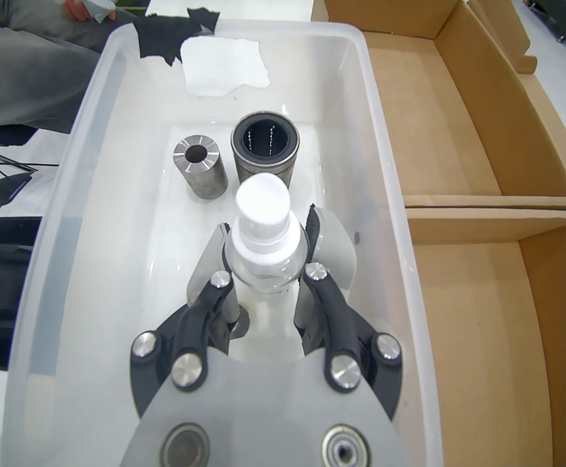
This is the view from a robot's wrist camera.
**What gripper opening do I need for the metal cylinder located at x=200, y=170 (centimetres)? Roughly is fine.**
It's about 4 cm across.

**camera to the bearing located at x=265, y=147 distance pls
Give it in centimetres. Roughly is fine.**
About 19 cm.

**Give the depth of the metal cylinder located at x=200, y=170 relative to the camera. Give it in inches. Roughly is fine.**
Maybe 7 in.

